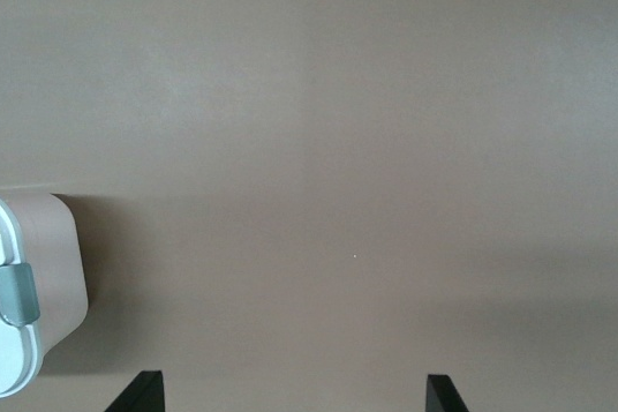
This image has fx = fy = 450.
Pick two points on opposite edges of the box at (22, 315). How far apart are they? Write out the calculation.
Actual size ≈ 21.7 cm
Edges: (22, 194), (22, 388)
Size in the image = 388 − 194 = 194 px
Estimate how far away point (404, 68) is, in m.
0.543
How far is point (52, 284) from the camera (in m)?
0.523
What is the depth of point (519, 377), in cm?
59.5
